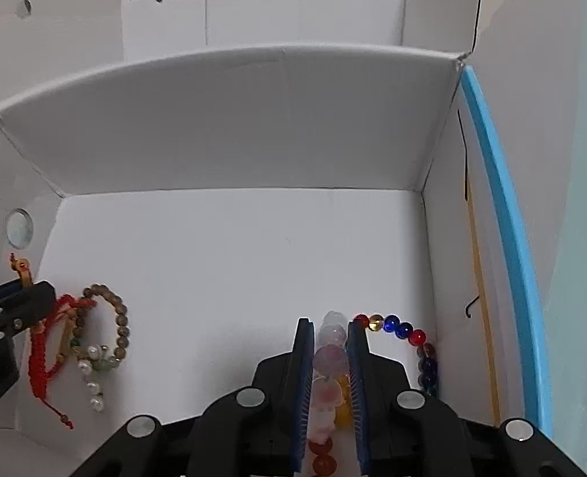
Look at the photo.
Q: How far into the scene is the spot at pixel 209,6, counting from the camera? (Unit: cm)
A: Roughly 33.8 centimetres.
Q: The spot at pixel 229,429 — depth? (Unit: cm)
A: 6.6 centimetres, roughly.
Q: How far from the spot at pixel 73,150 is the spot at pixel 229,429? (Unit: cm)
A: I'd say 25.4 centimetres.
